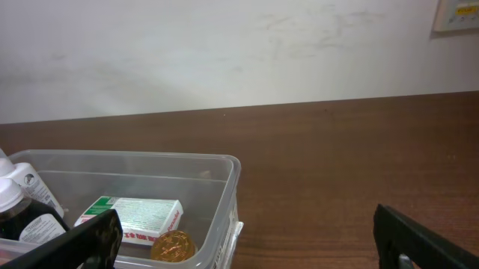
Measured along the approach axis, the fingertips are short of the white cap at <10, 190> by 0.12 m.
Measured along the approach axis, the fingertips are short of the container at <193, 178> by 0.17 m.
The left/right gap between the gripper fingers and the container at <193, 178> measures 0.05 m to the left.
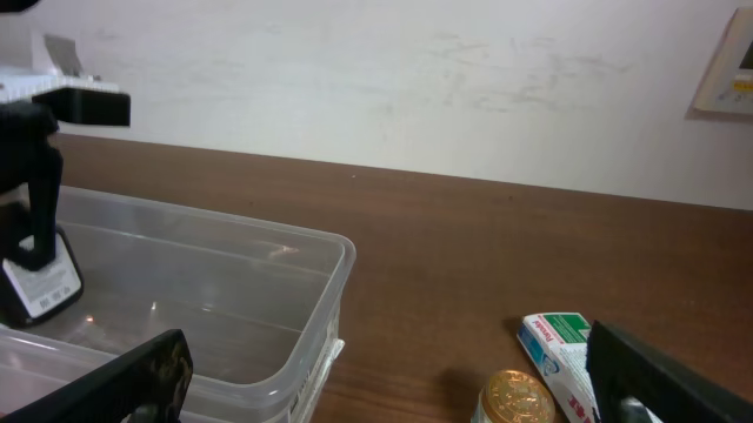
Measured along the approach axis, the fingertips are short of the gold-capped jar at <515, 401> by 0.08 m.
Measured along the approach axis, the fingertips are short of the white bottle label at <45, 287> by 0.14 m.
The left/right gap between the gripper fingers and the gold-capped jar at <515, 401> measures 0.08 m to the right.
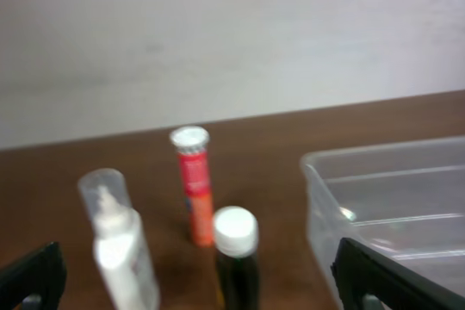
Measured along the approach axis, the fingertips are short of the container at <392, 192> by 0.19 m.
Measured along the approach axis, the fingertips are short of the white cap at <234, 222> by 0.08 m.
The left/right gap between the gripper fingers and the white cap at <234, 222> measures 0.02 m to the right.
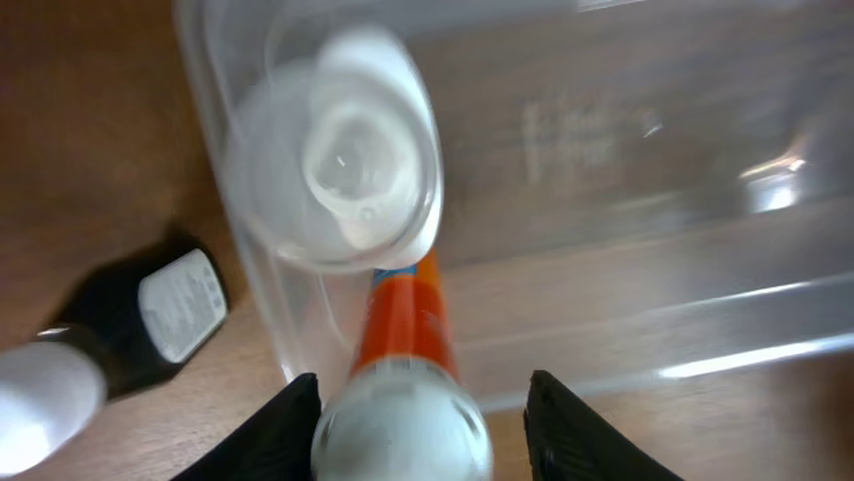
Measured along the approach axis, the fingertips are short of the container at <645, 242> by 0.13 m.
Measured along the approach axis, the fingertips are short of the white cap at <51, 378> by 0.02 m.
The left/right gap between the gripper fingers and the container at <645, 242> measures 0.11 m to the right.
